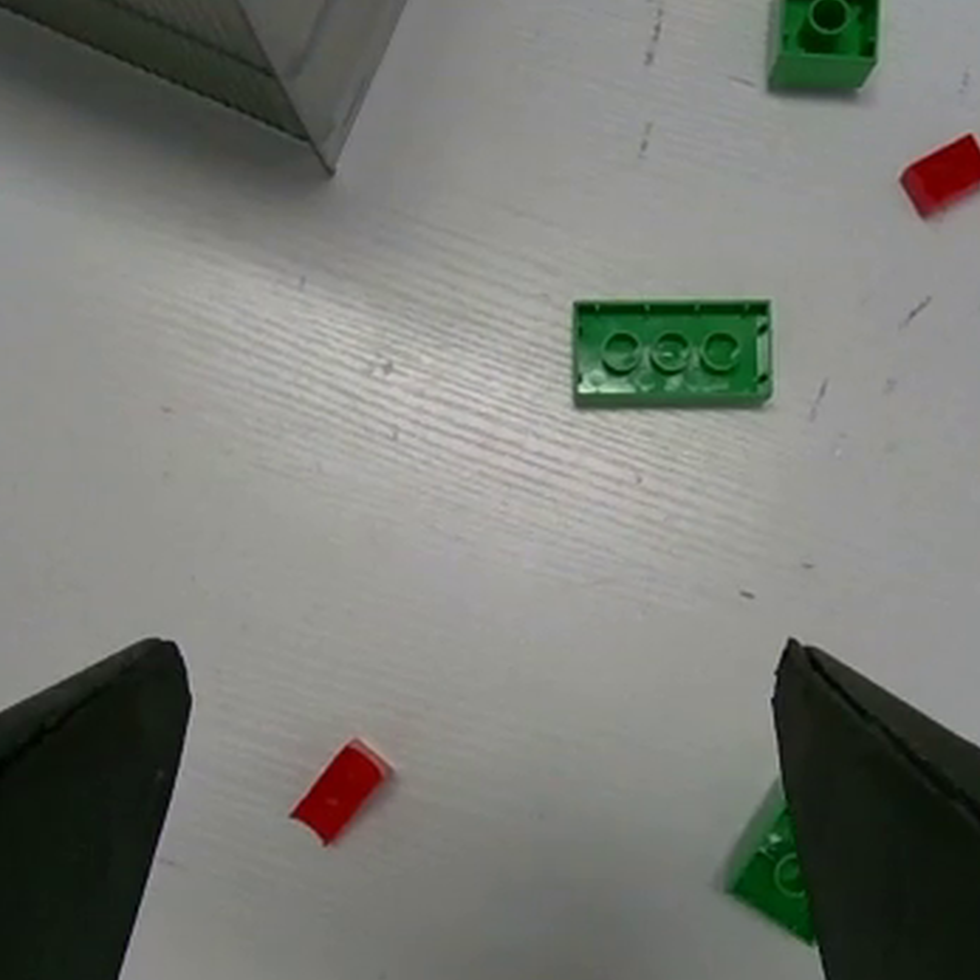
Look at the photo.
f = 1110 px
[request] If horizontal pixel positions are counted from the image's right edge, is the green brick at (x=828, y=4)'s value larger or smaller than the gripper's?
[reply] smaller
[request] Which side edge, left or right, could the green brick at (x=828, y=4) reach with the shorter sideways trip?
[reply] right
